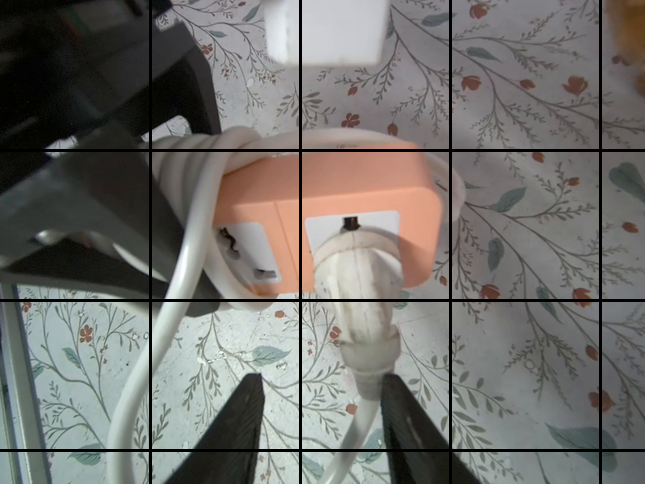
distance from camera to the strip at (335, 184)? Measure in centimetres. About 9.2 centimeters.
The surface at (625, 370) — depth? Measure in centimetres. About 16.5 centimeters.
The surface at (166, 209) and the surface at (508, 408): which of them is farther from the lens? The surface at (508, 408).
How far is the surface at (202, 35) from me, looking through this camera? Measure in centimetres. About 33.0 centimeters.
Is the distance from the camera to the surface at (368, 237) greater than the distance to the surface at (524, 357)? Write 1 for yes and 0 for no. 0
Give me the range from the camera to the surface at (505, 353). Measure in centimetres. About 18.1 centimeters.
